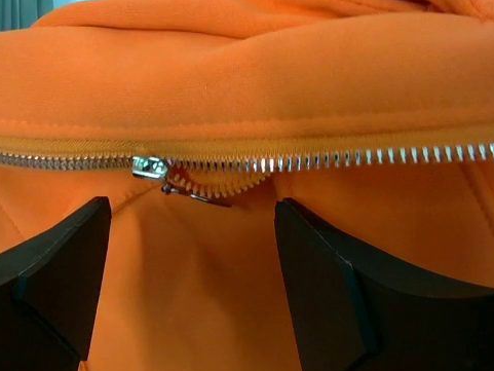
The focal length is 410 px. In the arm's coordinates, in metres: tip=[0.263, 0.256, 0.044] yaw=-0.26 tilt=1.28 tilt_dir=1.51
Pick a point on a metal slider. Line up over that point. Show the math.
Metal slider: at (148, 169)
Where the gripper would land: (225, 221)
Error right in the image ≈ 0.003 m
Error up in the image ≈ 0.008 m
Image right, in the arm's axes = (cos(yaw), sin(yaw)) = (cos(-0.26), sin(-0.26)) = (0.966, -0.257)
Image up, in the arm's axes = (-sin(yaw), cos(yaw)) = (0.257, 0.966)
Move = error right * image right + error up * image up = 0.003 * (0.966, -0.257) + 0.008 * (0.257, 0.966) = (0.005, 0.007) m
Goal = tip + move = (0.263, 0.256) + (0.005, 0.007) = (0.268, 0.263) m
Length of the move = sqrt(0.005^2 + 0.007^2) = 0.009 m
Already lined up (within 0.02 m)? 0.009 < 0.02, so yes
